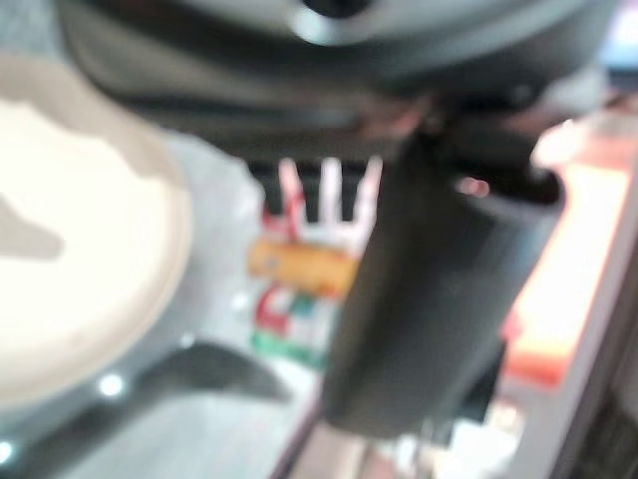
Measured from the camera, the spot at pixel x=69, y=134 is 16.2 cm away.
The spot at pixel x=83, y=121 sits 16.7 cm from the camera.
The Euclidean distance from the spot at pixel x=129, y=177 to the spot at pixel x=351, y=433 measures 20.7 cm.
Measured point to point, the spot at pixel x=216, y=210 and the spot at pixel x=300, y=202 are 13.9 cm apart.
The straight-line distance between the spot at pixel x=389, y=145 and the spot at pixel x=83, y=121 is 18.9 cm.
